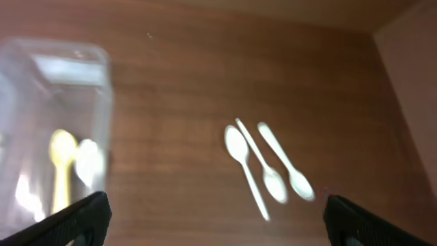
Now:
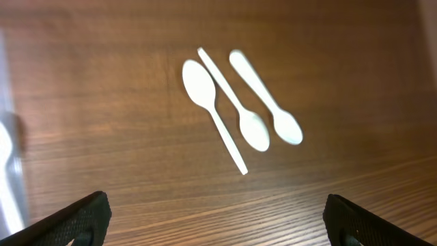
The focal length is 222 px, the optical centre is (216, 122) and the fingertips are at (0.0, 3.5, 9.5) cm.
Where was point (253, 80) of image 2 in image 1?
[275, 146]
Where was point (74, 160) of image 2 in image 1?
[140, 188]
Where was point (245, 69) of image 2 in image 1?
[269, 136]
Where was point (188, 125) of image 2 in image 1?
[225, 173]
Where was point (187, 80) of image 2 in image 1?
[228, 139]
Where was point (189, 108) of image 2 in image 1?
[227, 160]
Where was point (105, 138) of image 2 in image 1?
[164, 174]
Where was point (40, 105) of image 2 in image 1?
[125, 145]
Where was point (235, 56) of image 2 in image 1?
[262, 126]
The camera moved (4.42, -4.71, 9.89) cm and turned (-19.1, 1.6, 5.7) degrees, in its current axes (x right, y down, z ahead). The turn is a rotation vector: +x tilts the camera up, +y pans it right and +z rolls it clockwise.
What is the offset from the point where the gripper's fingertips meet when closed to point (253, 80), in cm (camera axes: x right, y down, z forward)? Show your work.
Match in image 1: (275, 146)
Lens distortion: small
Corrected for the turn = (275, 146) rotated by (19.1, -1.6, -5.7) degrees = (268, 65)
Shift in x = 268 - 253 = 15 px
Pixels from centre = 268 - 216 = 52 px
Depth = (focal length × move right - pixels from centre × move ahead) / shift = (222 × 4.42 - 52 × 9.89) / 15 = (981.24 - 514.28) / 15 = 466.96 / 15 = 31.1 cm
Right of the camera = (x - centre x) × depth / focal length = (253 - 216) × 31.1 / 222 = 5.2 cm
Down from the camera = (y - centre y) × depth / focal length = (80 - 122) × 31.1 / 222 = -5.9 cm
From the fingertips = (right, down, depth) - fingertips = (5.2, -5.9, 31.1) - (0.0, 3.5, 9.5) = (5.2, -9.4, 21.6) cm
Between the fingers? no
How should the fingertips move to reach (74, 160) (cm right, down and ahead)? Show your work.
Match in image 1: (140, 188)
Lens distortion: small
Corrected for the turn = (140, 188) rotated by (19.1, -1.6, -5.7) degrees = (140, 120)
Shift in x = 140 - 74 = 66 px
Pixels from centre = 140 - 216 = -76 px
Depth = (focal length × move right - pixels from centre × move ahead) / shift = (222 × 4.42 - (-76) × 9.89) / 66 = (981.24 - (-751.64)) / 66 = 1732.88 / 66 = 26.3 cm
Right of the camera ≈ -17.0 cm
Down from the camera ≈ 4.6 cm
From the fingertips = (right, down, depth) - fingertips = (-17.0, 4.6, 26.3) - (0.0, 3.5, 9.5) = (-17.0, 1.1, 16.8) cm
Between the fingers? no
